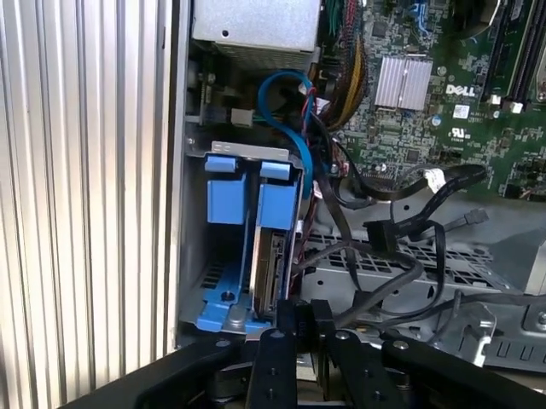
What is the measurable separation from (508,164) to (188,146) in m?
0.30

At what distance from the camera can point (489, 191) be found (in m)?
0.33

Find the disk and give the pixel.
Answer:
(271, 272)

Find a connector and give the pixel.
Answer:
(380, 233)

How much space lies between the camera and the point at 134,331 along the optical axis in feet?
0.77

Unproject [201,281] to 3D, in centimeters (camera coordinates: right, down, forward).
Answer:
(-5.8, 5.8, 26.9)

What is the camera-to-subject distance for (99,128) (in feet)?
1.15

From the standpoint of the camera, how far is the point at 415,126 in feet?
1.02

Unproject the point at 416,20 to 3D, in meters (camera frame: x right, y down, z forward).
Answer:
(0.120, -0.158, 0.279)

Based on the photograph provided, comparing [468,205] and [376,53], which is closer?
[376,53]

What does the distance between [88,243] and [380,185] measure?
1.076 feet

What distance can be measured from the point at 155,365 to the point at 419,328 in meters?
0.24

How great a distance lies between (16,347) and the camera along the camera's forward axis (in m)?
0.42

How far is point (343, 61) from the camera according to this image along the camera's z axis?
0.760ft

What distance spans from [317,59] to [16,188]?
353 millimetres

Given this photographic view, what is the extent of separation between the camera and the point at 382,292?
26.7 centimetres

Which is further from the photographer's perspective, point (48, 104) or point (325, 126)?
point (48, 104)

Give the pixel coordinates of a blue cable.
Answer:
[264,100]

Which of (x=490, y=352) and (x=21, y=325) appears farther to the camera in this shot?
(x=21, y=325)

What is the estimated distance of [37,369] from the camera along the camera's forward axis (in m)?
0.43
